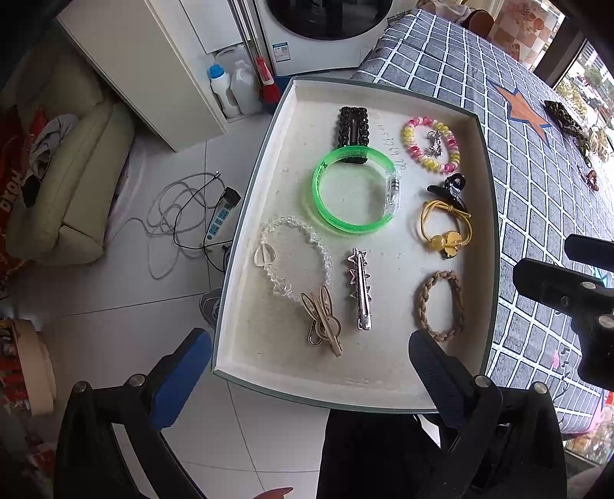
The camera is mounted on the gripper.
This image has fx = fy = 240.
Looking through the camera, pixel (483,309) is about 0.159 meters away.
Ranking pixel (400,325) and pixel (301,180) by depth, the farther comes out as pixel (301,180).
From the viewpoint of this photo, pixel (487,137) is 0.209 meters away.
The range from the camera to pixel (432,199) is 0.196 meters.
A straight line from pixel (432,199) to pixel (400,325) would be 0.119 meters long.
